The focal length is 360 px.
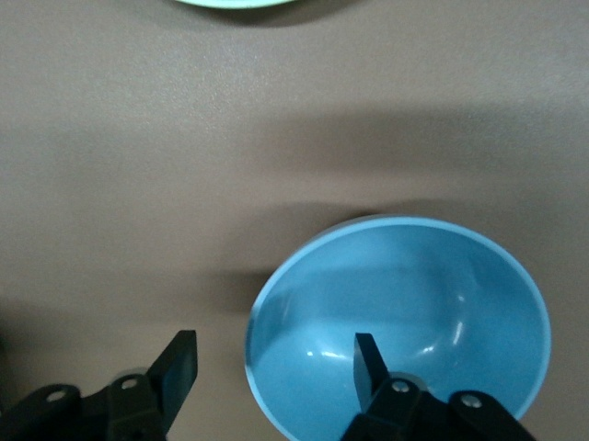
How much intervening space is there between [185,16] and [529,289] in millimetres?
201

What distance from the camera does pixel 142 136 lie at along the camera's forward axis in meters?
0.19

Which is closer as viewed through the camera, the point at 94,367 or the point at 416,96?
the point at 416,96

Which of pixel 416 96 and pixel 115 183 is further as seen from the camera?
pixel 115 183

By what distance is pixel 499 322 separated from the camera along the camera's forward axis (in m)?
0.17

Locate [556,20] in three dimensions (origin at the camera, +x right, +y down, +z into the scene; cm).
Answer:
(12.1, -9.5, 16.5)

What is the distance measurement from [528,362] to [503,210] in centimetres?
7.7

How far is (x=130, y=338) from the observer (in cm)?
22.9

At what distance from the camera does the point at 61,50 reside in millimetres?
181

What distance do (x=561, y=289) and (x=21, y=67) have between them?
1.048 feet

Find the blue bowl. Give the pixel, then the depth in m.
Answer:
(414, 321), 0.204 m

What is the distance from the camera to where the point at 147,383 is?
0.366 feet

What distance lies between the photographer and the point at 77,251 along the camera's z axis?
21.3 cm

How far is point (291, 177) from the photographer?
193 millimetres

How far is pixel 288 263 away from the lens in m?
0.14

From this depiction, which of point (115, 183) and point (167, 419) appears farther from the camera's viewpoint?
point (115, 183)

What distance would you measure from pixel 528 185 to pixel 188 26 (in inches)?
7.59

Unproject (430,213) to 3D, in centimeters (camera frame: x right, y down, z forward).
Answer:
(7.3, -0.6, 19.5)
